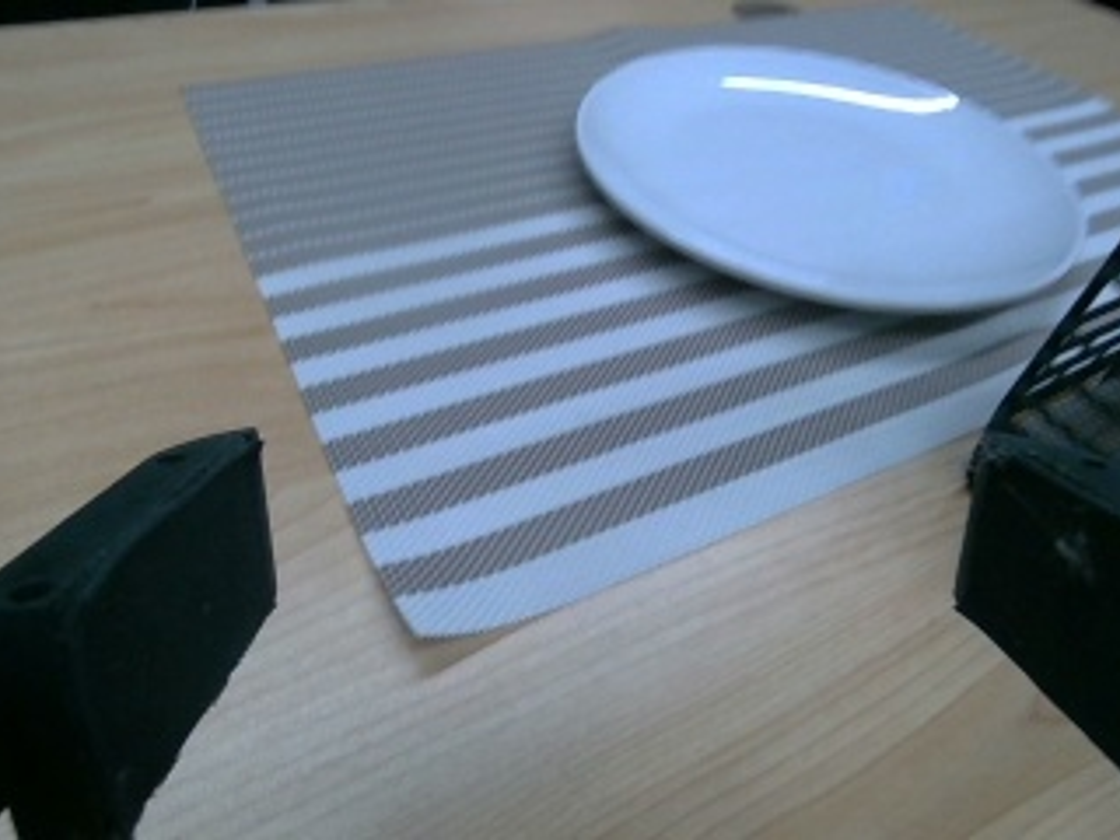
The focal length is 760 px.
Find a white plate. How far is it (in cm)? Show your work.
Pixel: (838, 183)
Edge pixels: (578, 116), (1081, 241)
Apparent size = √((1081 - 578)² + (241 - 116)²) = 518 px
Real size ≈ 19.5 cm
Distance from the camera = focal length × real size / apparent size = 760 × 19.5 / 518 = 28.6 cm
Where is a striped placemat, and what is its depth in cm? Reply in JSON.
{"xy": [582, 404], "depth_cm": 22.4}
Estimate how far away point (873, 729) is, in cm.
16.5
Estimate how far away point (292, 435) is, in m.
0.208
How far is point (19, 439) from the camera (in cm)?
19.9
